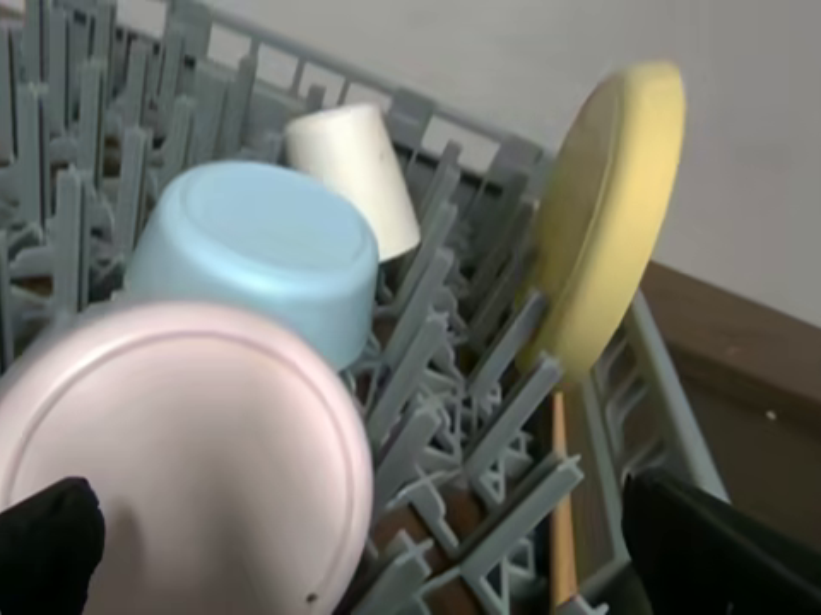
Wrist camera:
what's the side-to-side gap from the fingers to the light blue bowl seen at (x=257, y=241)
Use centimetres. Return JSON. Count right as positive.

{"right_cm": -3.9}

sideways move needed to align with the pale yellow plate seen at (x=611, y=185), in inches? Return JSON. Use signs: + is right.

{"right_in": 4.3}

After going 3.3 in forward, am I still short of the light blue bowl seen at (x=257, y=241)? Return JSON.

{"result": true}

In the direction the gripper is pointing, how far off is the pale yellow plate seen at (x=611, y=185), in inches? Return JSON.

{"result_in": 6.4}

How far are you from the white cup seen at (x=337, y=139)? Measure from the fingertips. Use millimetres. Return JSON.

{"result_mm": 246}

